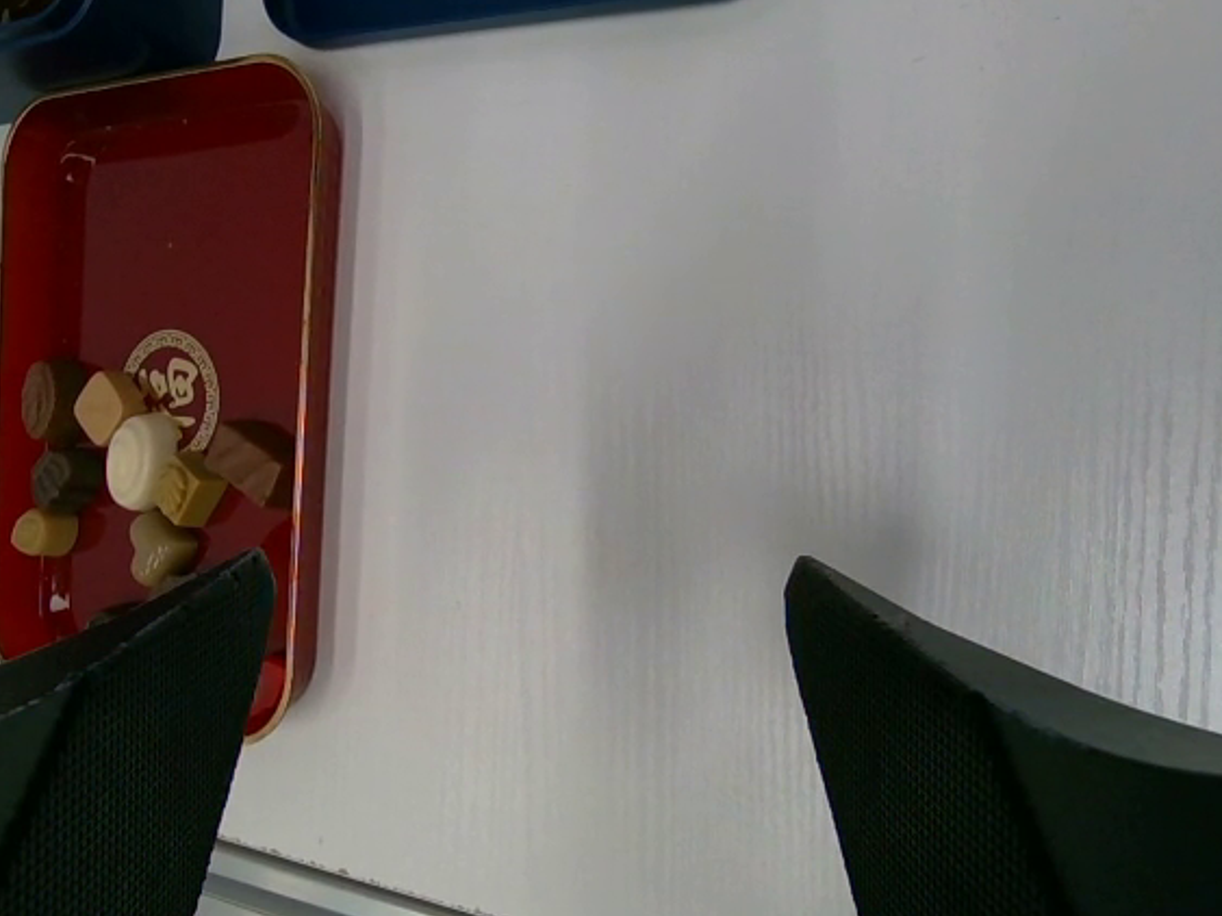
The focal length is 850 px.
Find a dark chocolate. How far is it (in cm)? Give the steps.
Location: (68, 478)
Opposite edges: (33, 481), (100, 481)
Span in pixels = 100 - 33 = 67 px
Physical span: about 2.6 cm
Depth = focal length * physical span / span in pixels = 850 * 2.6 / 67 = 33.0 cm
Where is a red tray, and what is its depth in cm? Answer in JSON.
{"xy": [170, 200], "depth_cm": 33.1}
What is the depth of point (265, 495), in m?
0.292
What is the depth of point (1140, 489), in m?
0.199
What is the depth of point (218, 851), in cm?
32.8
